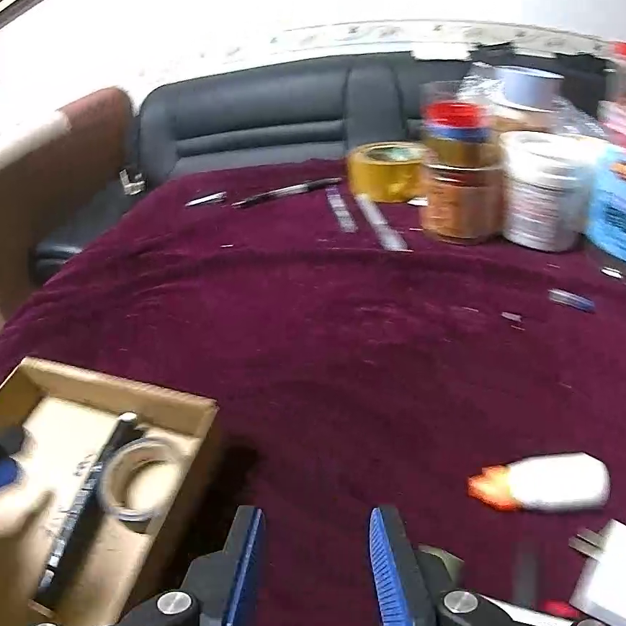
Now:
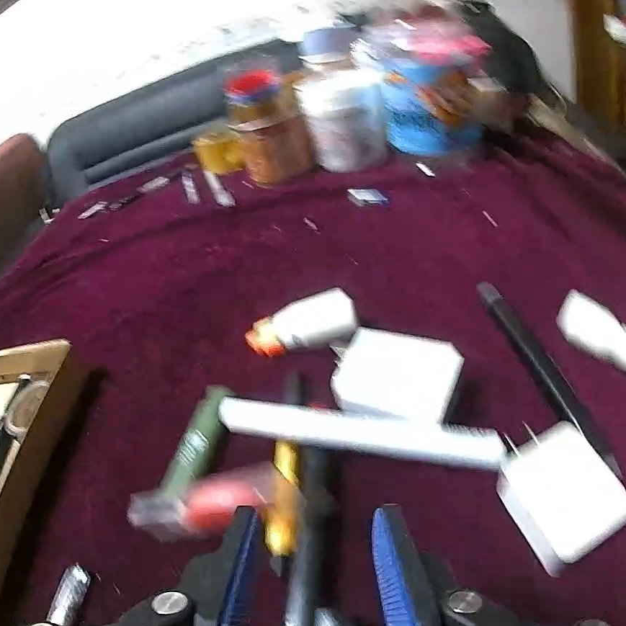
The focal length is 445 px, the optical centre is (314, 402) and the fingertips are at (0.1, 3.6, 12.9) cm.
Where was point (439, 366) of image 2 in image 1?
out of view
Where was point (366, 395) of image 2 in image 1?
[616, 603]
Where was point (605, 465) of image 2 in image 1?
out of view
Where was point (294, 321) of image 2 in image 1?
[536, 479]
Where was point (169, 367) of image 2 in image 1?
[348, 473]
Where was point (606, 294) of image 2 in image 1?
out of view
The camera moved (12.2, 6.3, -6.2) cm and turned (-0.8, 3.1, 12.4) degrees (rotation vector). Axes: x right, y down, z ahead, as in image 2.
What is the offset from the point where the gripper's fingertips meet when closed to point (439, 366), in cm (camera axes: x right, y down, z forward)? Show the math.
Match in image 1: out of view, so can't triangulate
Depth by eye ≈ 22.1 cm
Right of the camera ≈ 6.4 cm
Down from the camera ≈ -1.9 cm
From the fingertips = (right, down, depth) − fingertips = (6.4, -1.9, 22.1) − (0.1, 3.6, 12.9) = (6.3, -5.5, 9.2) cm
Between the fingers? no
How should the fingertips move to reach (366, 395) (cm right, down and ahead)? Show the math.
Match in image 1: (616, 603)
Lens distortion: too large to triangulate
Depth by eye ≈ 22.3 cm
Right of the camera = (x − centre x) × depth / focal length = (366 − 314) × 22.3 / 445 = 2.6 cm
Down from the camera = (y − centre y) × depth / focal length = (395 − 402) × 22.3 / 445 = -0.4 cm
From the fingertips = (right, down, depth) − fingertips = (2.6, -0.4, 22.3) − (0.1, 3.6, 12.9) = (2.5, -4.0, 9.4) cm
Between the fingers? no
